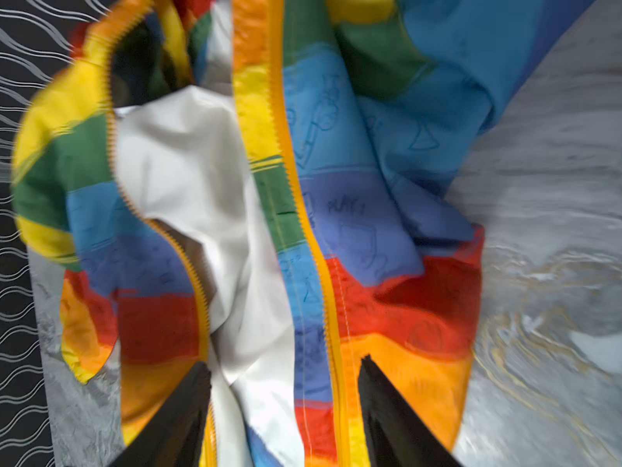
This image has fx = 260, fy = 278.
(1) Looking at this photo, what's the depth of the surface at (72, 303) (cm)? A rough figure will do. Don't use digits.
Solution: Thirty-eight centimetres.
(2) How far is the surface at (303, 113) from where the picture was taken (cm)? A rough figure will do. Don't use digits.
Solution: Thirteen centimetres.
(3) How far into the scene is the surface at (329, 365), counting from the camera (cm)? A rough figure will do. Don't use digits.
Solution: Eighteen centimetres.
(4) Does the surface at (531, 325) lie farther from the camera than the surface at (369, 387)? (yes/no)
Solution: Yes.
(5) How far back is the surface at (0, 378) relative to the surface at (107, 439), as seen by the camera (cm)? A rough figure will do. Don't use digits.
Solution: Ten centimetres.
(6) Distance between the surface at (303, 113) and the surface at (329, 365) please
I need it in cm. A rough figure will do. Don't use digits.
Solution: Fifteen centimetres.
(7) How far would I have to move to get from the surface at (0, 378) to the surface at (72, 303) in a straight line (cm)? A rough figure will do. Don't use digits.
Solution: Thirty-three centimetres.
